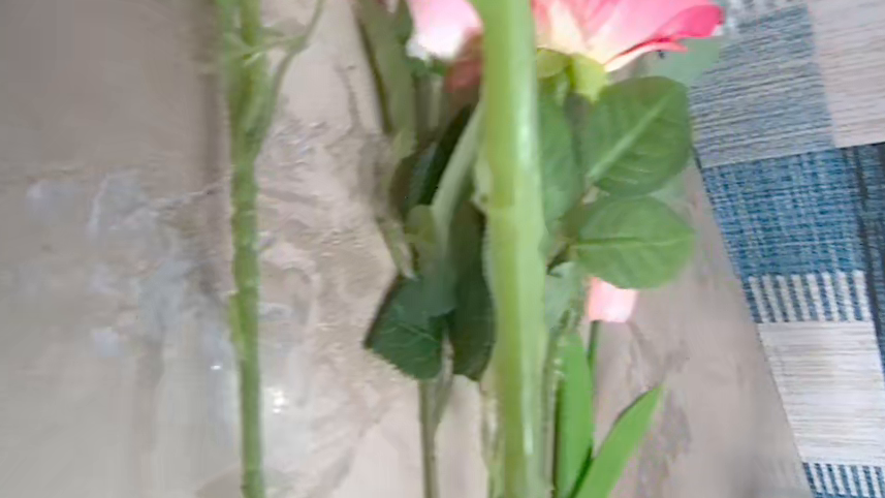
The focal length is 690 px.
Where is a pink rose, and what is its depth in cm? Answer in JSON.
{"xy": [614, 13], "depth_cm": 24.3}
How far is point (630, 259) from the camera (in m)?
0.254
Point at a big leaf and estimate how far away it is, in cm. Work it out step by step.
Pixel: (635, 242)
Edges: (584, 217), (683, 266)
Apparent size = sqrt((683 - 584)^2 + (266 - 217)^2) = 110 px
True size: about 4.1 cm
Distance = focal length * true size / apparent size = 690 * 4.1 / 110 = 25.7 cm
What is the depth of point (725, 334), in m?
0.583
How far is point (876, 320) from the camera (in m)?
0.668
